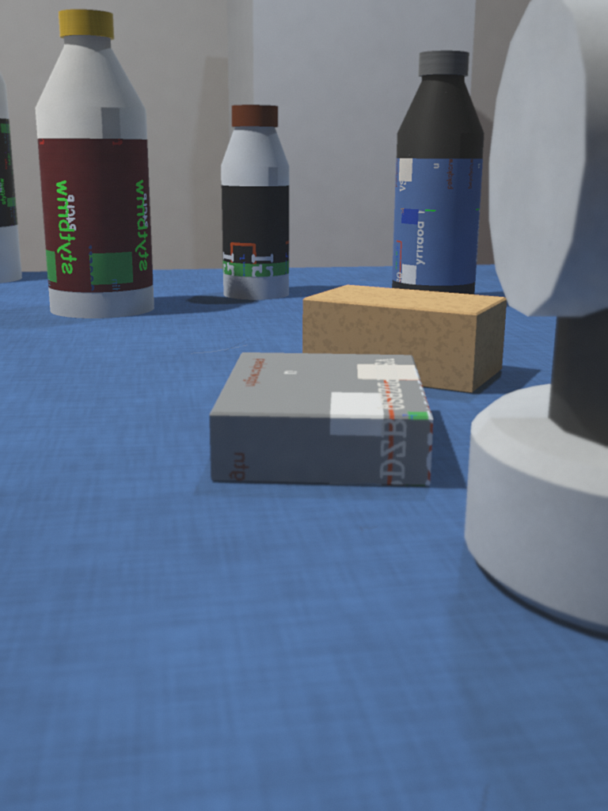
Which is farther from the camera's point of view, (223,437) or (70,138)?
(70,138)

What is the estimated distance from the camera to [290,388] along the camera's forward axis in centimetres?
28.2

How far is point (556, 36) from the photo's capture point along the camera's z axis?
0.167 metres

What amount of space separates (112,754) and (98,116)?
411mm

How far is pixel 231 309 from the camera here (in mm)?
546

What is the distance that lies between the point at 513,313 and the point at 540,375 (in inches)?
6.22

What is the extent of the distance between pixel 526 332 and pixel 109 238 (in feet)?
0.786

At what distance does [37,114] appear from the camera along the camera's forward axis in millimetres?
497

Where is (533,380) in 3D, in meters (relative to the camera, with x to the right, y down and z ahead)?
(0.099, -0.011, 0.381)

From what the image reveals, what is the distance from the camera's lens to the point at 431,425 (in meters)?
0.254

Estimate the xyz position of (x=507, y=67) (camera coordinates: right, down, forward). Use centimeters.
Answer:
(4.6, -7.7, 20.1)

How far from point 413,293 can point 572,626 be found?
0.234m

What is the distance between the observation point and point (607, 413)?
7.27 inches

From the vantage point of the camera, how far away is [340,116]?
76.62 inches

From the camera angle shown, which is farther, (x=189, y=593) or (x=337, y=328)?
(x=337, y=328)

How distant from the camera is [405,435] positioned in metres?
0.255

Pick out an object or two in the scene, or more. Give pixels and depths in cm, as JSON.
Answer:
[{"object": "bottle", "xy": [438, 180], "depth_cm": 52.8}]

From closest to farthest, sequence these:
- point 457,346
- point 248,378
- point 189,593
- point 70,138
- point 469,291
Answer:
point 189,593, point 248,378, point 457,346, point 70,138, point 469,291
